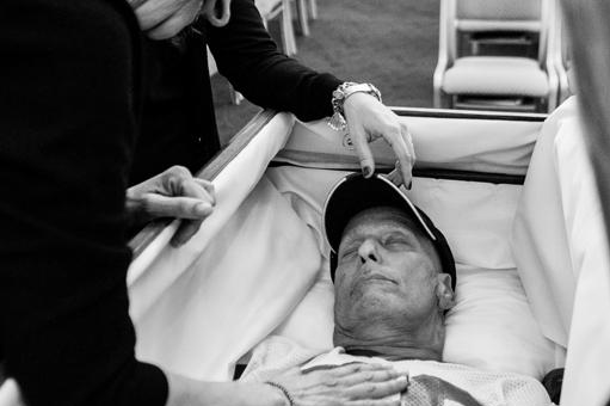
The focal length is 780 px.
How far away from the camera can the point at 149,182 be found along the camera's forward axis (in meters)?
1.50

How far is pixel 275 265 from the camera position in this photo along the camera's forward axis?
2.05 metres

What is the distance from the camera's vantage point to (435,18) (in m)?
8.49

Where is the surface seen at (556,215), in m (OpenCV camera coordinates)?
(0.60, 0.03, 1.82)

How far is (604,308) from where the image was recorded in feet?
3.01

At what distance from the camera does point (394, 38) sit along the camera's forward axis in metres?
7.56

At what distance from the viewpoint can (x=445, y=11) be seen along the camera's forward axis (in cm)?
453

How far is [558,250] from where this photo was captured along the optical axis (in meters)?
1.78

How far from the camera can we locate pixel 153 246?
1294 millimetres

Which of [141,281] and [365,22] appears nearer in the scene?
[141,281]

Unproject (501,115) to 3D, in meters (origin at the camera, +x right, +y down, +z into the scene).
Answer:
(0.53, -0.24, 2.07)

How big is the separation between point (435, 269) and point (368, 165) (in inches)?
11.8

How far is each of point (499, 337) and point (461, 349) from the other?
0.35 ft

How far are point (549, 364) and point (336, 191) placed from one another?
682mm

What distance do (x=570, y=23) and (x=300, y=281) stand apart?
1.85 m

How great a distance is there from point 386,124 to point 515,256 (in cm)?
52

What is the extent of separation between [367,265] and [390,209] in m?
0.24

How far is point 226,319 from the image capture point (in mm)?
1809

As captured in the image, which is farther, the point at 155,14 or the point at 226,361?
the point at 226,361

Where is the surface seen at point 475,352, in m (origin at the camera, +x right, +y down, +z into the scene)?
(0.39, 0.35, 1.76)

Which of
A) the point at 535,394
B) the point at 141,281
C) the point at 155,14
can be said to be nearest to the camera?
the point at 155,14

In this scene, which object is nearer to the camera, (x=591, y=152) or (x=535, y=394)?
(x=591, y=152)

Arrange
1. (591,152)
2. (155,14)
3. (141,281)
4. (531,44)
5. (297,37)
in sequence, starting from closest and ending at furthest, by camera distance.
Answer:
(591,152) < (155,14) < (141,281) < (531,44) < (297,37)
